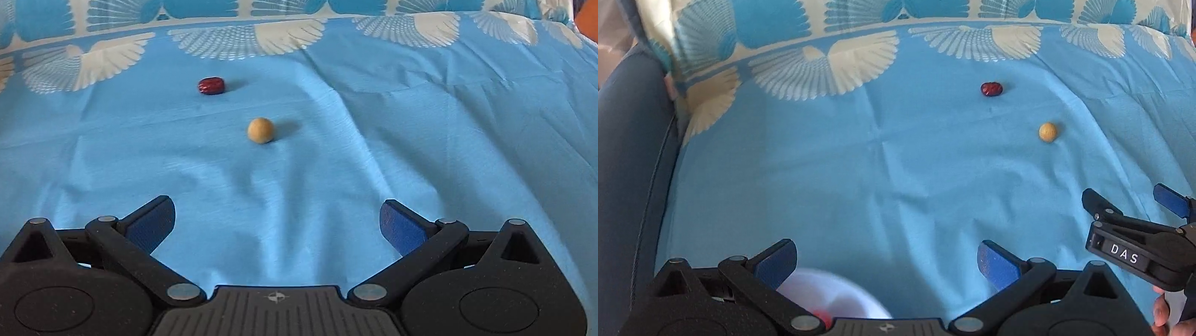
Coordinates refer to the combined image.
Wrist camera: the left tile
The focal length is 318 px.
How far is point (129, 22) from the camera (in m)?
0.49
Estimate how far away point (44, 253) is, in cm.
7.1
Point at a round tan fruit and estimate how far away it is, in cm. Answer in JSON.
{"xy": [262, 130], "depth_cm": 31.0}
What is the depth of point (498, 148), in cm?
28.5
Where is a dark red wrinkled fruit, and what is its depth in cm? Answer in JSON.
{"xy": [211, 86], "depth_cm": 37.1}
